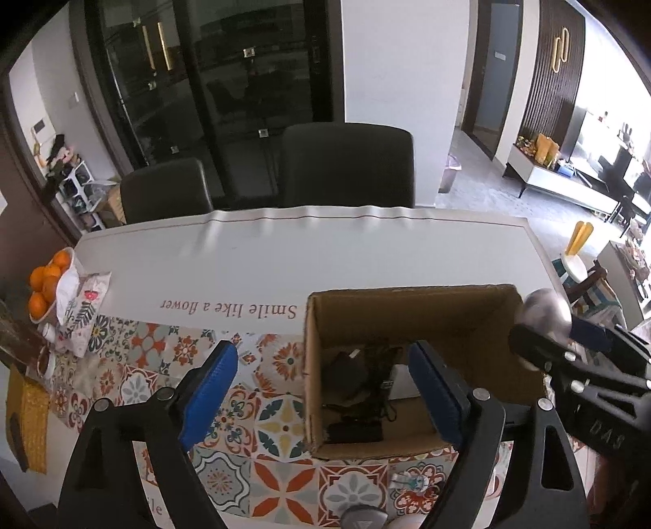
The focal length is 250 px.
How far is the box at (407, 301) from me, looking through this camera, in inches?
9.4 in

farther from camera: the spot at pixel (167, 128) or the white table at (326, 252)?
The spot at pixel (167, 128)

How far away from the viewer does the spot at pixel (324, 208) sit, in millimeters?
535 mm

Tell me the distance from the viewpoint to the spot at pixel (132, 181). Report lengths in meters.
0.561 m

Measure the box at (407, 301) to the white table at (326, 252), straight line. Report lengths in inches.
9.8 in

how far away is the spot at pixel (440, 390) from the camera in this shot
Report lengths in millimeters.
81 mm

